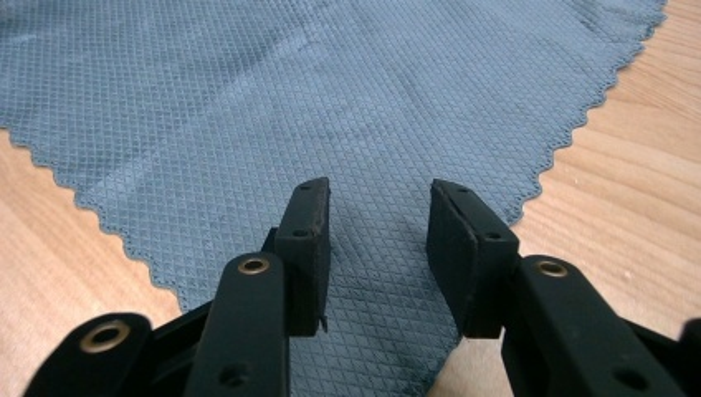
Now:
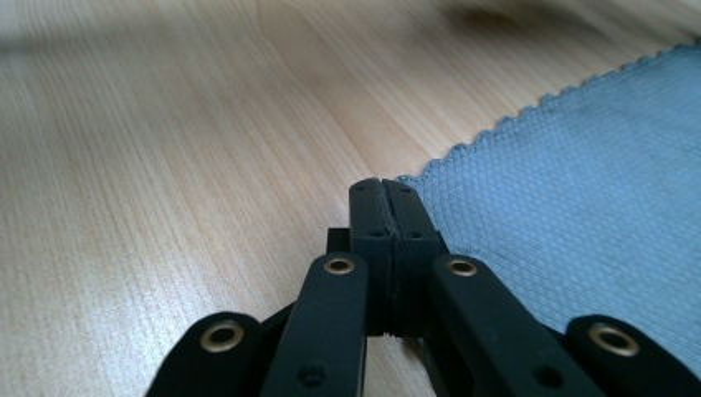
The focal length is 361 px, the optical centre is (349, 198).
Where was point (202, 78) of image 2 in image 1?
out of view
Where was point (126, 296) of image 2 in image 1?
out of view
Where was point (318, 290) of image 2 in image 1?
on the gripper
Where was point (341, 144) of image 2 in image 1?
out of view
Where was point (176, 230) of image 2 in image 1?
out of view
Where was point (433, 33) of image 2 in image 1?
out of view
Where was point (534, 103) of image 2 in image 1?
out of view
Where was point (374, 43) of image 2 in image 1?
out of view
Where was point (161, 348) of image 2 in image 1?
out of view
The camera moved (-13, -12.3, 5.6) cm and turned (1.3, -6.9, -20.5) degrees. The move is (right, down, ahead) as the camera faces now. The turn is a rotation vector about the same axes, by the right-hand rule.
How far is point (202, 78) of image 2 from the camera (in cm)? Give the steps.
Same point in image 1: out of view, so can't triangulate
Estimated depth ≈ 14.7 cm
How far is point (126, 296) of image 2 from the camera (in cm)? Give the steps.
Same point in image 1: out of view, so can't triangulate
Estimated depth ≈ 10.2 cm
